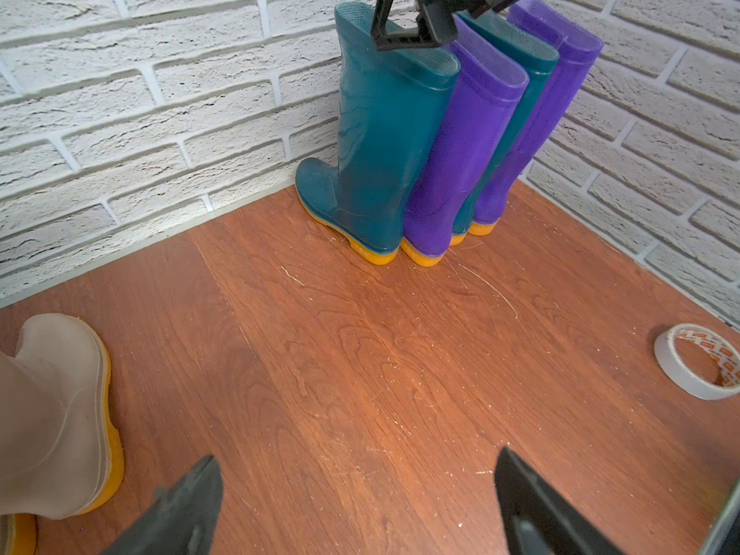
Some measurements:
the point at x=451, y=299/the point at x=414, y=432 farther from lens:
The point at x=451, y=299
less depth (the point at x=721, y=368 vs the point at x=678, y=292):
The point at x=721, y=368
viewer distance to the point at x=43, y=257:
0.446 m
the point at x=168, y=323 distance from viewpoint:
0.420 m
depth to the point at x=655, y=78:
0.473 m
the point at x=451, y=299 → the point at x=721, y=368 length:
0.370 m
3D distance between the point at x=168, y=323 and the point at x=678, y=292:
0.772 m
